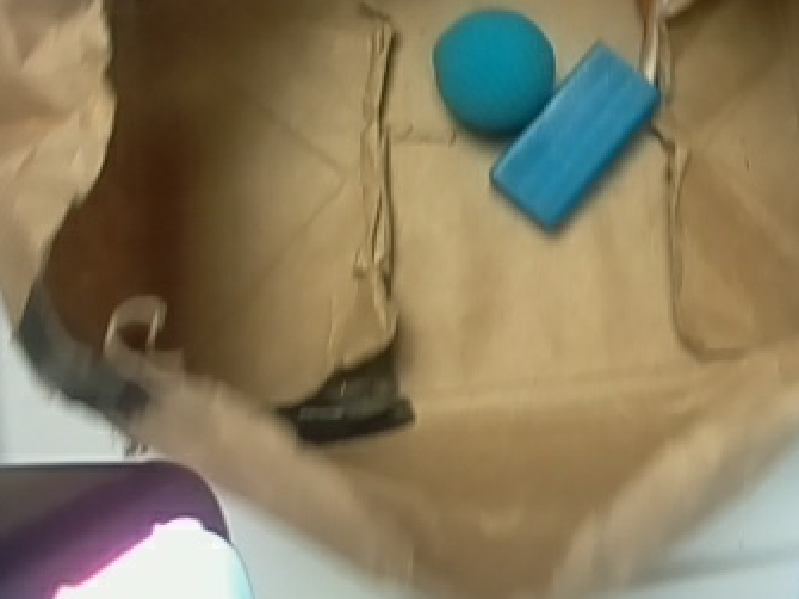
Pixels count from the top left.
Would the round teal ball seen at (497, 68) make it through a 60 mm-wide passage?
Yes.
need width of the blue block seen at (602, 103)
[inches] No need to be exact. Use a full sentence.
The breadth of the blue block seen at (602, 103) is about 1 in.
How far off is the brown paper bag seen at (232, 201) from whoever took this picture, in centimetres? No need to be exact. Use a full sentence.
The depth of the brown paper bag seen at (232, 201) is 28 cm.
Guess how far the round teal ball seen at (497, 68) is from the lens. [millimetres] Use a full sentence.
In this image, the depth of the round teal ball seen at (497, 68) is roughly 268 mm.
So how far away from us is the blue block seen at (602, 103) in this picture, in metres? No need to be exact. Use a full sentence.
Along the camera's viewing axis, the blue block seen at (602, 103) is 0.27 m out.
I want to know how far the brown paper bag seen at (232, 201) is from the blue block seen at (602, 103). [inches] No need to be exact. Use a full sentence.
The brown paper bag seen at (232, 201) and the blue block seen at (602, 103) sit about 5 in from each other.
